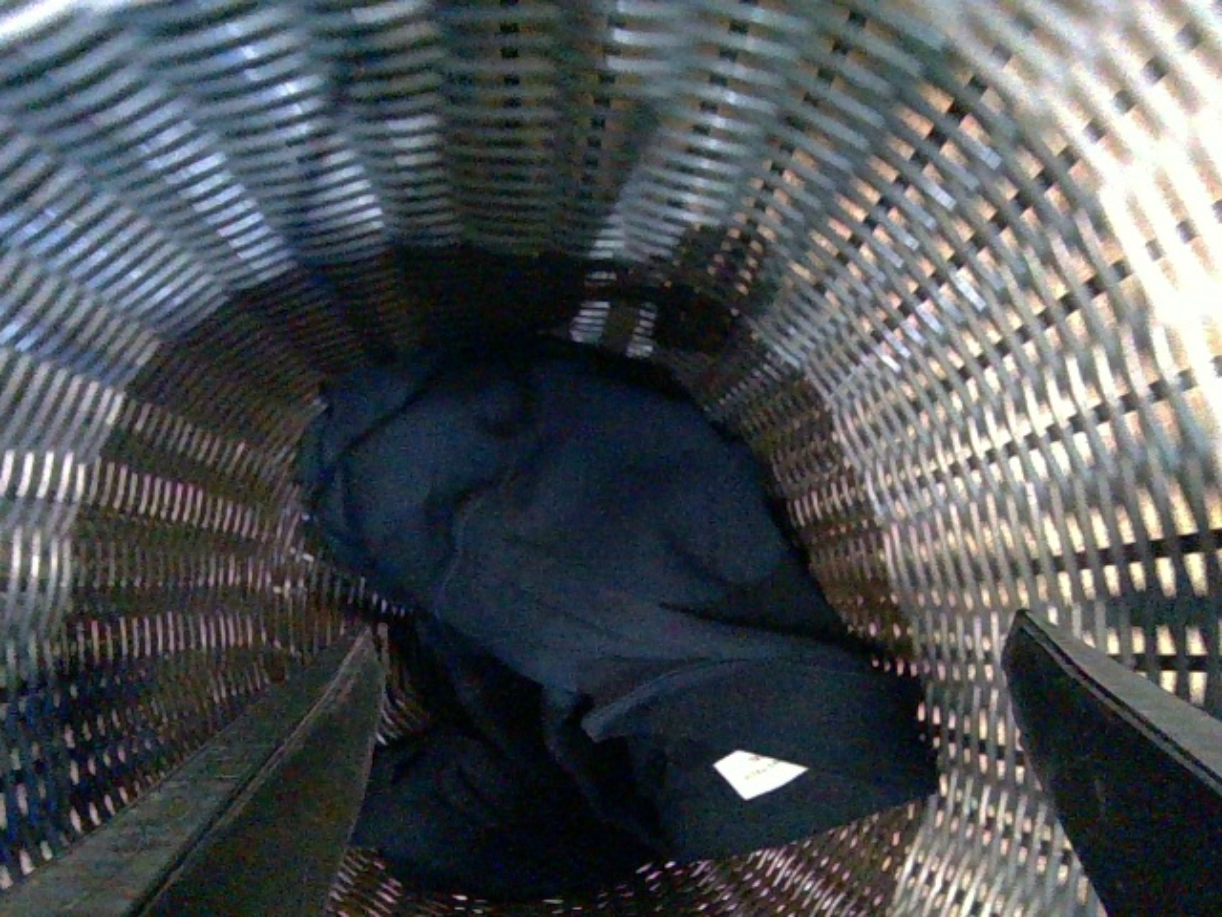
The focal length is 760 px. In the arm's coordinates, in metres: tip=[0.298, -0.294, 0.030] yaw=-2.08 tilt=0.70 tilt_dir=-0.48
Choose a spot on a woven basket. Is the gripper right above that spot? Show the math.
Woven basket: at (955, 287)
Where the gripper would land: (638, 616)
Error right in the image ≈ 0.094 m
Error up in the image ≈ 0.102 m
Image right, in the arm's axes = (cos(yaw), sin(yaw)) = (cos(-2.08), sin(-2.08)) = (-0.487, -0.873)
Image up, in the arm's axes = (-sin(yaw), cos(yaw)) = (0.873, -0.487)
Move = error right · image right + error up · image up = 0.094 · (-0.487, -0.873) + 0.102 · (0.873, -0.487) = (0.043, -0.132) m
Target = tip + move = (0.298, -0.294) + (0.043, -0.132) = (0.341, -0.426) m
Distance to move = √(0.043² + (-0.132)²) = 0.139 m
Lined up (within 0.02 m)? 0.139 ≥ 0.02, so no
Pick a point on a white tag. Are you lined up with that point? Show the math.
White tag: at (758, 774)
Where the gripper would land: (638, 616)
Error right in the image ≈ 0.057 m
Error up in the image ≈ -0.071 m
Image right, in the arm's axes = (cos(yaw), sin(yaw)) = (cos(-2.08), sin(-2.08)) = (-0.487, -0.873)
Image up, in the arm's axes = (-sin(yaw), cos(yaw)) = (0.873, -0.487)
Move = error right · image right + error up · image up = 0.057 · (-0.487, -0.873) + (-0.071) · (0.873, -0.487) = (-0.090, -0.015) m
Target = tip + move = (0.298, -0.294) + (-0.090, -0.015) = (0.208, -0.309) m
Distance to move = √((-0.090)² + (-0.015)²) = 0.091 m
Lined up (within 0.02 m)? 0.091 ≥ 0.02, so no
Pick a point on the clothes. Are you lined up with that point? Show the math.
Clothes: at (575, 554)
Where the gripper would land: (638, 616)
Error right in the image ≈ -0.027 m
Error up in the image ≈ 0.025 m
Image right, in the arm's axes = (cos(yaw), sin(yaw)) = (cos(-2.08), sin(-2.08)) = (-0.487, -0.873)
Image up, in the arm's axes = (-sin(yaw), cos(yaw)) = (0.873, -0.487)
Move = error right · image right + error up · image up = -0.027 · (-0.487, -0.873) + 0.025 · (0.873, -0.487) = (0.035, 0.011) m
Target = tip + move = (0.298, -0.294) + (0.035, 0.011) = (0.333, -0.283) m
Distance to move = √(0.035² + 0.011²) = 0.037 m
Lined up (within 0.02 m)? 0.037 ≥ 0.02, so no
